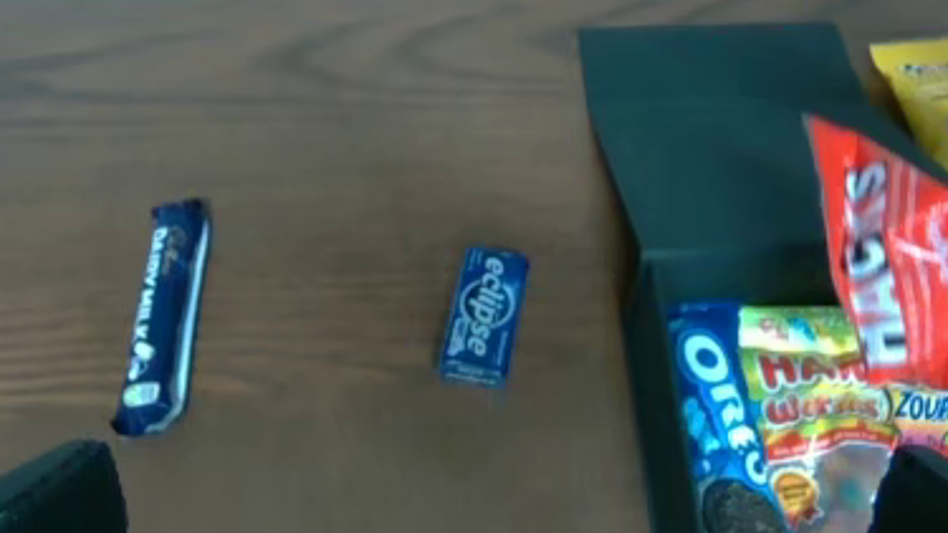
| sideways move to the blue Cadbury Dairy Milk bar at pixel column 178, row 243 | 18.6 centimetres to the left |
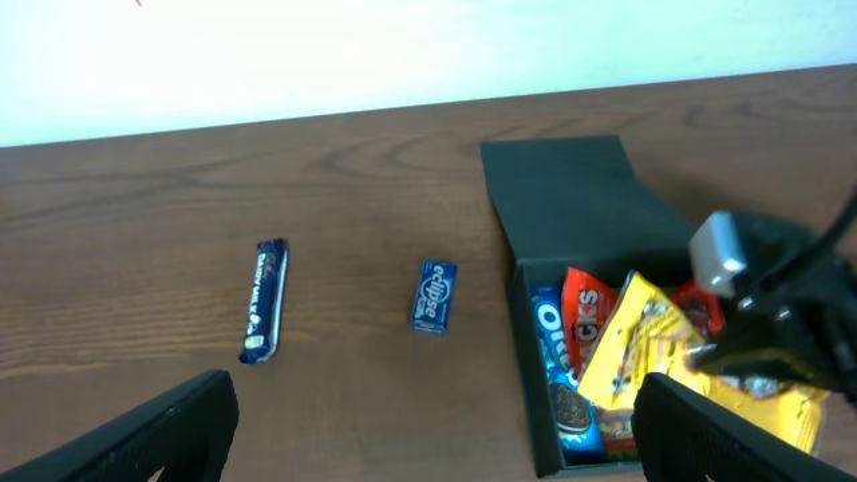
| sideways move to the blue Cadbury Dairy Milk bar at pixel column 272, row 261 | 18.0 centimetres to the left |
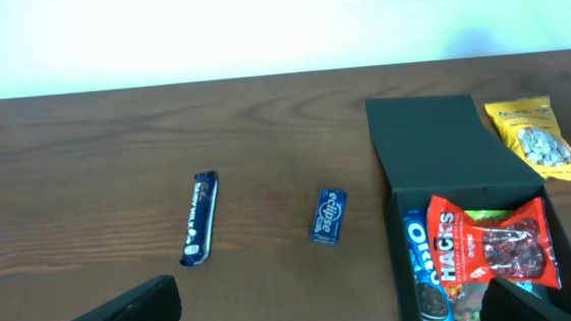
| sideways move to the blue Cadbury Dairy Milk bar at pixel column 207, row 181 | 18.2 centimetres to the left |
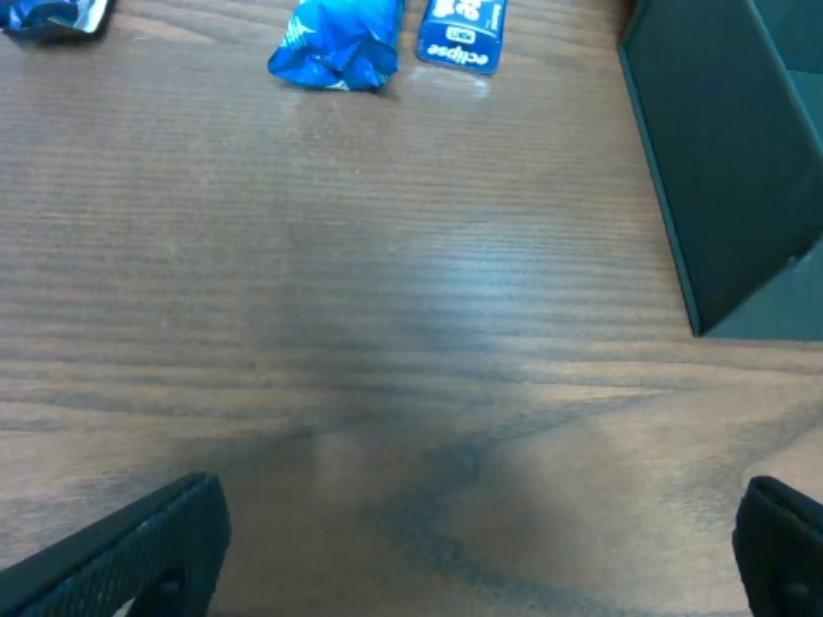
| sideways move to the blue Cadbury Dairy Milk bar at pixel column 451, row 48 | 1.2 centimetres to the left |
